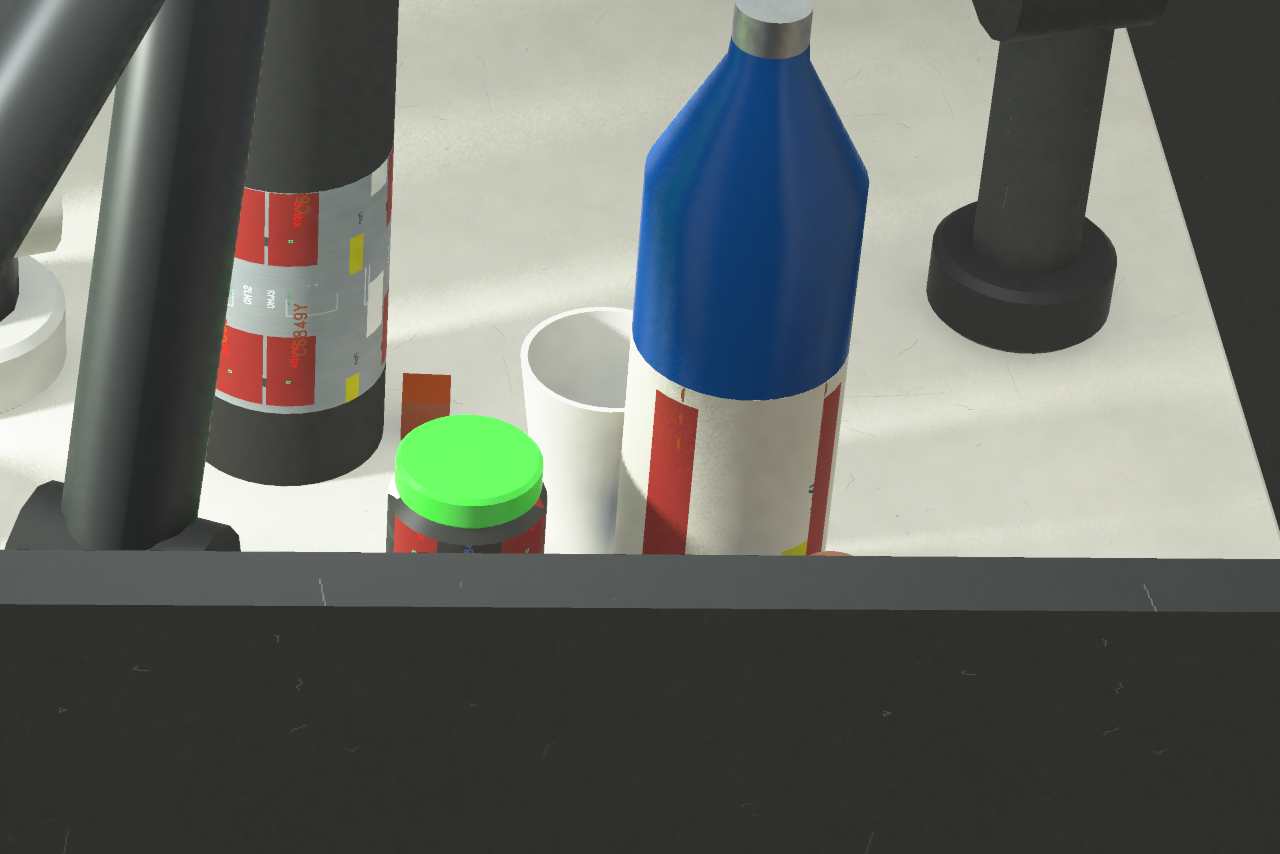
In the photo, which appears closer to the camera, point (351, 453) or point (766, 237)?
point (766, 237)

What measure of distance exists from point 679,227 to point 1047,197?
1.145 feet

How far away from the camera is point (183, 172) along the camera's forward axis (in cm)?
151.0

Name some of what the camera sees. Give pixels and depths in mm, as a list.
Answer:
- cube (423, 400): 1833 mm

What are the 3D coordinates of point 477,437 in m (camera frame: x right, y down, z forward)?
(-0.066, 0.004, 1.676)

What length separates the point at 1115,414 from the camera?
189.5 centimetres

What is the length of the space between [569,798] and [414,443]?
674 mm

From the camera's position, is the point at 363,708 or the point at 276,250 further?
the point at 276,250

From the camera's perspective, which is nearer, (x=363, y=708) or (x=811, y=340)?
(x=363, y=708)

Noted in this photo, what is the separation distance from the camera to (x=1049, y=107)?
73.31 inches

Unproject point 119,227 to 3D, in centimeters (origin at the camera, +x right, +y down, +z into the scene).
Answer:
(-19.2, -7.3, 152.2)

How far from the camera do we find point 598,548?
1.785m

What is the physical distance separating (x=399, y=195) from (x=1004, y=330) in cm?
30.4

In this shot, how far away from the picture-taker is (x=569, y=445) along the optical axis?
1.745 m

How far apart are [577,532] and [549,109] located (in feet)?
1.158

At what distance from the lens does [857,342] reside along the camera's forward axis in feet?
6.319

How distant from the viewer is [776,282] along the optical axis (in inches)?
62.66

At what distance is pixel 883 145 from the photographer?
6.762ft
